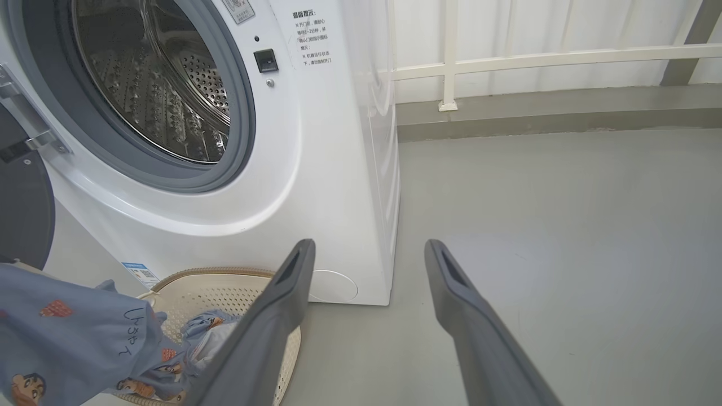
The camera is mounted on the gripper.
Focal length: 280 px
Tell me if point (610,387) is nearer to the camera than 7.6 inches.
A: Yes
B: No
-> B
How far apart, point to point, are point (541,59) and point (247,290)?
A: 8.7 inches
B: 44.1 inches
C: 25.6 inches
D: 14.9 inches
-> B
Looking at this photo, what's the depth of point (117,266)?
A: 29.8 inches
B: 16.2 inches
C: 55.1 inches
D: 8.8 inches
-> A
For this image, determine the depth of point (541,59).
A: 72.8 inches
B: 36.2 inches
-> B
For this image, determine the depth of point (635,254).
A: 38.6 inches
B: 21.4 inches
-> B
